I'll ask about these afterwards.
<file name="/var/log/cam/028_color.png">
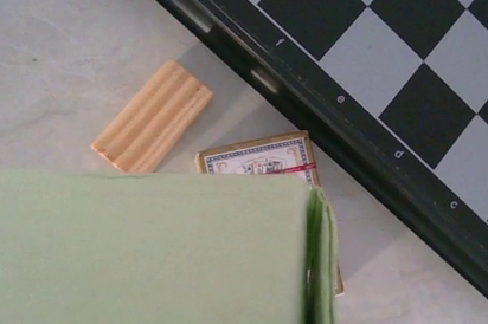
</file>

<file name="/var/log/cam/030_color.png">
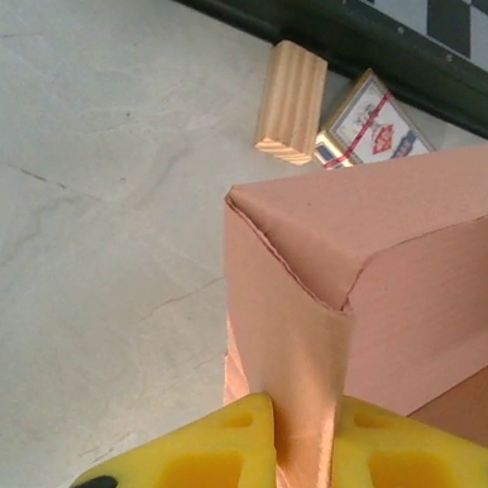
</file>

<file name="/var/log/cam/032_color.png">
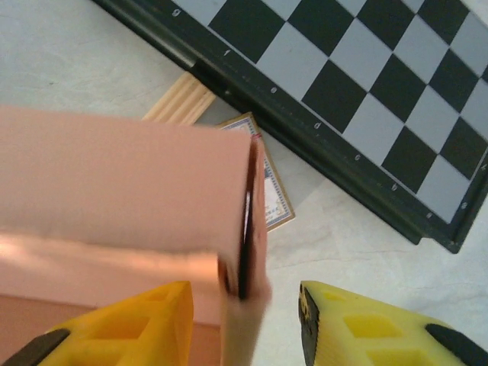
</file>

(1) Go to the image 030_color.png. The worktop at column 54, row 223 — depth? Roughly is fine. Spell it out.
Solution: Twenty centimetres.
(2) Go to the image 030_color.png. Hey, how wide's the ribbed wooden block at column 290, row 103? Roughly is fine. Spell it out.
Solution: Three centimetres.
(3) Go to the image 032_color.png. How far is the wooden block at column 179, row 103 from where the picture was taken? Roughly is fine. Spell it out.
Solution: Twenty-one centimetres.
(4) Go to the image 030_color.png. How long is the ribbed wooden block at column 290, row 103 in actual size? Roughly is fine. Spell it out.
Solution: Six centimetres.
